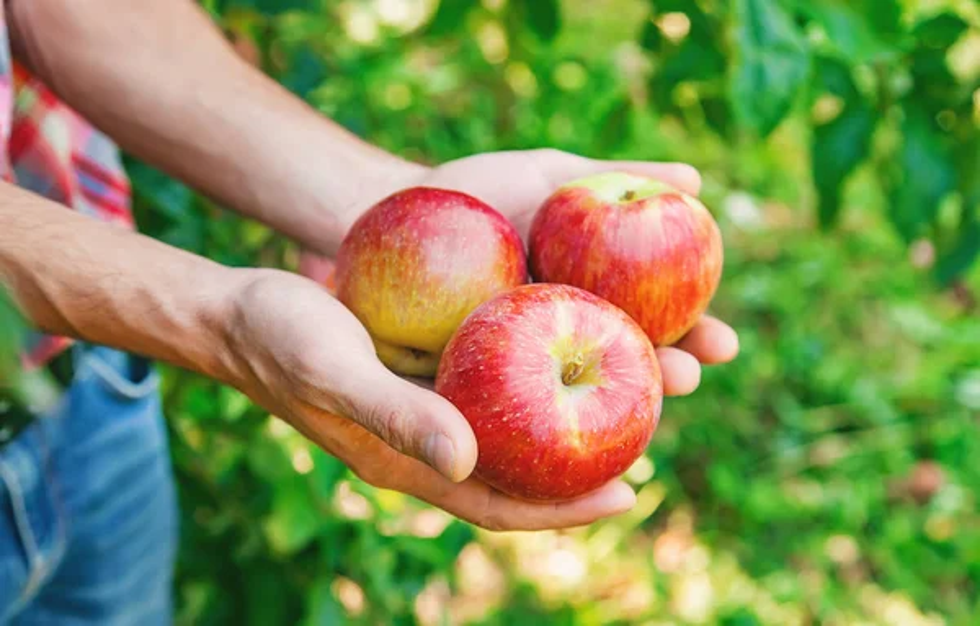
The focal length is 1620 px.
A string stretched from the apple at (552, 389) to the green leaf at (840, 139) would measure 22.2 centimetres.
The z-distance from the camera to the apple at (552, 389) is 57.2 centimetres.
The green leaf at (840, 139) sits 71.6 centimetres from the camera.
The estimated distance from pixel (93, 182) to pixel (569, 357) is 25.3 centimetres.
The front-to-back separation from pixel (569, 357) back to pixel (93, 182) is 13.1 centimetres.
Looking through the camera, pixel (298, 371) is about 54.3 centimetres away.
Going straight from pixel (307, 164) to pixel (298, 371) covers 17.4 centimetres.
